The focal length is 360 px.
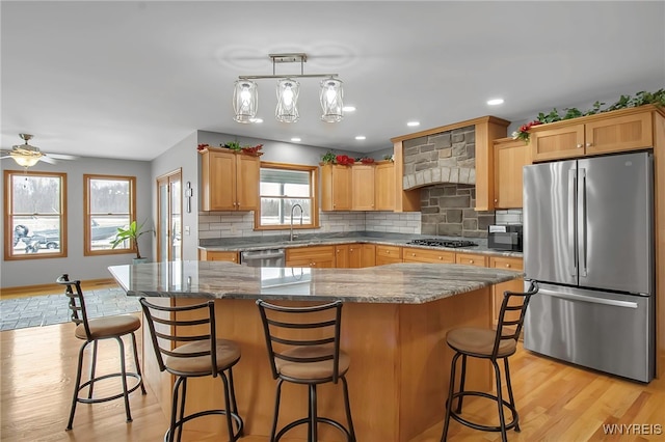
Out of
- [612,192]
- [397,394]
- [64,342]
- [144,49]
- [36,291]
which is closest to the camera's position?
[397,394]

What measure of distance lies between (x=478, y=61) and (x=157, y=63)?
2484 mm

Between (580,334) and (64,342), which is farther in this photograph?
(64,342)

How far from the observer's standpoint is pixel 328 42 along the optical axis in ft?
7.97

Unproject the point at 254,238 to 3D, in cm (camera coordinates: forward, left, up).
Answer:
(549, 119, -26)

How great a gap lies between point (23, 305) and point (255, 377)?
534cm

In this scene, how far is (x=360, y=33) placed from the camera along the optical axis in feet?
7.63

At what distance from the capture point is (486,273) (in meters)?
2.51

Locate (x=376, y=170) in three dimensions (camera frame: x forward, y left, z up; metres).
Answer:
(6.15, -0.75, 0.86)

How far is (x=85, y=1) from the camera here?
197 cm

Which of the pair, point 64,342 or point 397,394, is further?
point 64,342

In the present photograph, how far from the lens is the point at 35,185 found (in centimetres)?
674

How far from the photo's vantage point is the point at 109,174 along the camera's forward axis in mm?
7398

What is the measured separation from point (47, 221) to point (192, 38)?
6421 millimetres

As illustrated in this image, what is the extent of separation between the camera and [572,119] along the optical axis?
339cm

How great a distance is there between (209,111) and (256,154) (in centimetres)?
114

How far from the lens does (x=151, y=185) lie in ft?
25.8

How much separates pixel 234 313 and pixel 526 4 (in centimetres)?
248

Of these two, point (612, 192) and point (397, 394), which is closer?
point (397, 394)

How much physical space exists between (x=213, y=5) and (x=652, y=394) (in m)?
4.08

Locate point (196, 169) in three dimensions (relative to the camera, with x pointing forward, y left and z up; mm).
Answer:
(4891, 1839, 698)

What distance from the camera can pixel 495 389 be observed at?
2.77 metres

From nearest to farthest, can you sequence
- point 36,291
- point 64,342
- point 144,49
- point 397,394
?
point 397,394, point 144,49, point 64,342, point 36,291
